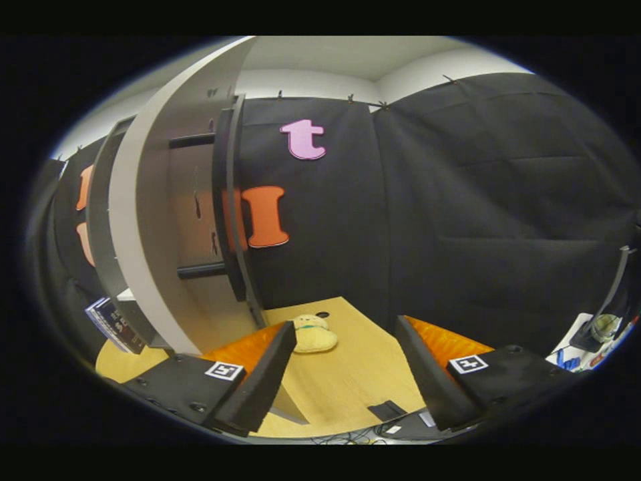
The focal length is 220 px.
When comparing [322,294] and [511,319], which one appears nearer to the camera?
[511,319]

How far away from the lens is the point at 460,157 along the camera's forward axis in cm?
78.2

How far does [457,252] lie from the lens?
0.838m

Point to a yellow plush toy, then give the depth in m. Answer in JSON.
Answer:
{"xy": [314, 333], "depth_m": 0.570}

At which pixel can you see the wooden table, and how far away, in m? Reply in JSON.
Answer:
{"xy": [344, 387], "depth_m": 0.374}

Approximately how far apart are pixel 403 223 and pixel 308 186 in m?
0.530

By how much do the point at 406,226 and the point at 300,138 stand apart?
77.0cm

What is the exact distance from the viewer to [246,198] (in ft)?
3.094

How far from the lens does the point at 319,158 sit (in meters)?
1.052

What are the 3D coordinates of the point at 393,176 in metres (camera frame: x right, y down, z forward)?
(0.388, -0.407, 1.095)

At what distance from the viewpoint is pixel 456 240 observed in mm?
842

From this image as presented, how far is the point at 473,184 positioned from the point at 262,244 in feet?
3.267

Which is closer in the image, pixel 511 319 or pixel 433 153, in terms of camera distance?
pixel 511 319

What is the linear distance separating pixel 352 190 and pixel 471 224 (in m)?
0.614

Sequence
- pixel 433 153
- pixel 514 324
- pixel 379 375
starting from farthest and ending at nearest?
1. pixel 433 153
2. pixel 514 324
3. pixel 379 375

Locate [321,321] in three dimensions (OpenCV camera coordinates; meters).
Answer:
(-0.001, 0.290, 0.649)

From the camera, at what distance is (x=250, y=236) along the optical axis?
0.959 m

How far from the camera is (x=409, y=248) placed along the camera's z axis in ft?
3.457

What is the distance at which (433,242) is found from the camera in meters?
0.940
